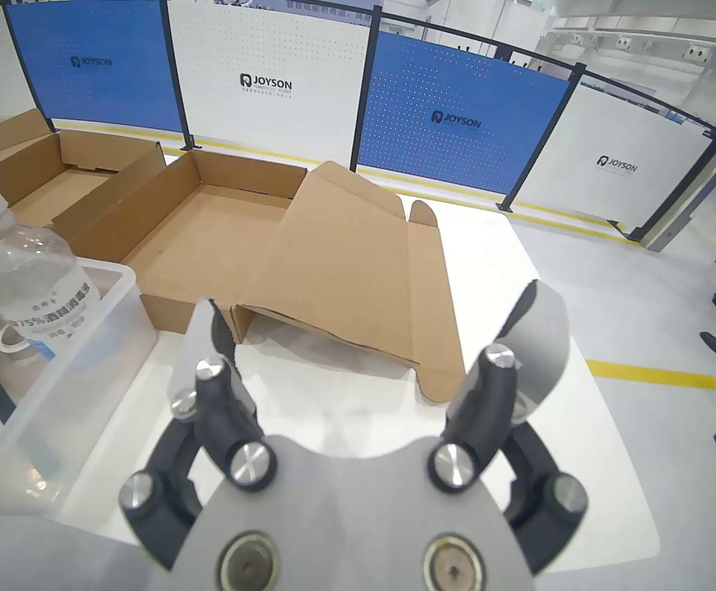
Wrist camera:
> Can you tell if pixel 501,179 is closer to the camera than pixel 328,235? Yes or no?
No.
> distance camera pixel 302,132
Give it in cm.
224 cm.
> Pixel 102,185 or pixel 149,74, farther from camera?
Pixel 149,74.
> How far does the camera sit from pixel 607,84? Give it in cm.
178 cm.
